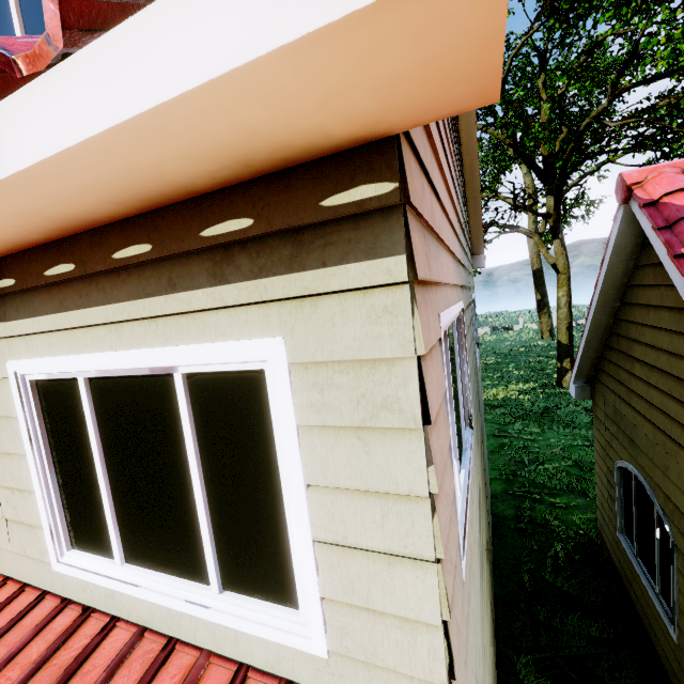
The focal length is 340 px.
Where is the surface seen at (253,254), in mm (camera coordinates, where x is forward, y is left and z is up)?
(1332, 343, 339)

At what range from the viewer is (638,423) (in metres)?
4.81

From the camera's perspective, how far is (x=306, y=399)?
52.4 inches

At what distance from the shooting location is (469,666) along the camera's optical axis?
175 cm

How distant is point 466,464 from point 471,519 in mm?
410

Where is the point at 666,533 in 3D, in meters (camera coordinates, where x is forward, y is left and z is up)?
(4.33, -4.10, -2.43)

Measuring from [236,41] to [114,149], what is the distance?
51 centimetres

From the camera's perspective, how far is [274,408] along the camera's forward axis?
1.43 meters

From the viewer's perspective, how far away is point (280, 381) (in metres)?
1.36

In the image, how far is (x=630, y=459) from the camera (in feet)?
17.0

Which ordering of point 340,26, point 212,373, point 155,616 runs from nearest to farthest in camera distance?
point 340,26, point 212,373, point 155,616

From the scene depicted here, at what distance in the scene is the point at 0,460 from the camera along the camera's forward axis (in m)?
2.33

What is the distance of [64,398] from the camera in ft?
6.65

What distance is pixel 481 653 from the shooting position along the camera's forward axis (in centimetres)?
252

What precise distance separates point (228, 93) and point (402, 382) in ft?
3.07

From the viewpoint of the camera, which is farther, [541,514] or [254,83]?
[541,514]

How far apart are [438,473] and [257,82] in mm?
1290

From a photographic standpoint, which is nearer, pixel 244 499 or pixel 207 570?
pixel 244 499

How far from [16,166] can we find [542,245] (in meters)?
21.2

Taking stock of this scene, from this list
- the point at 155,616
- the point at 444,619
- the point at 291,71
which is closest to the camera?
the point at 291,71

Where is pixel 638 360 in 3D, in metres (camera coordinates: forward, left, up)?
(4.69, -4.06, -0.26)

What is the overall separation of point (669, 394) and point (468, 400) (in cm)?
254

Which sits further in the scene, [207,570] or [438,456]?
[207,570]
